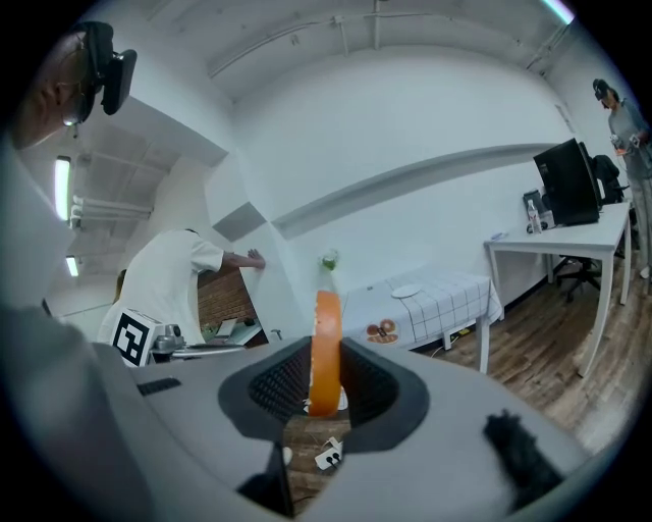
Give the depth of the checked table relative to the camera. In m, please. If something is missing from the image, reply "NOT_FOUND".
Answer:
Around 0.500m.
Can you see the plate?
Answer:
yes
How far away from the viewer does point [404, 276] sit in m?
Answer:
Somewhere near 0.991m.
